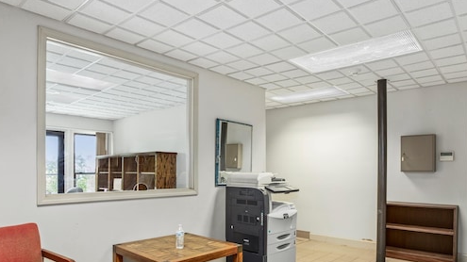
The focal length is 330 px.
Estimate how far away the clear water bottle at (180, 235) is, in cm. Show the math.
Endpoints: (180, 224), (179, 249)
Real size: about 25.0 cm
Size in pixels = sqrt((180 - 179)^2 + (249 - 224)^2) = 25 px
Depth = focal length * real size / size in pixels = 330 * 25.0 / 25 = 330.0 cm
